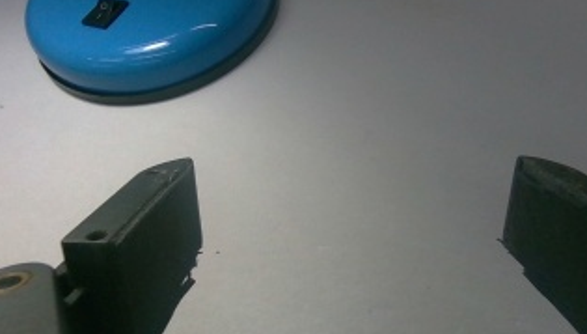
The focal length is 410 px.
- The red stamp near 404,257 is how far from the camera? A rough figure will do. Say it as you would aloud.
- no red stamp in view
- Can you see a small black switch? (Y/N)
- Y
